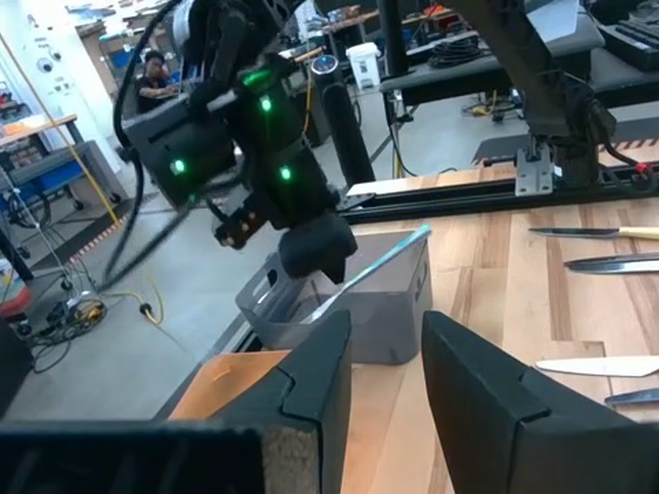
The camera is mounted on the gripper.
In three-dimensional space, how far apart are the point at (77, 218) and the point at (33, 357)? (in inches)

roughly 100.5 in

Between the point at (530, 461) and the point at (518, 269), what's closest to the camera?

the point at (530, 461)

depth of the point at (430, 323)
(in inches)

roughly 3.9 in

For this image, determine the depth of the point at (103, 309). (in inches)

roughly 116.9 in

What's farther from the viewpoint: the point at (77, 218) or the point at (360, 199)?

the point at (77, 218)

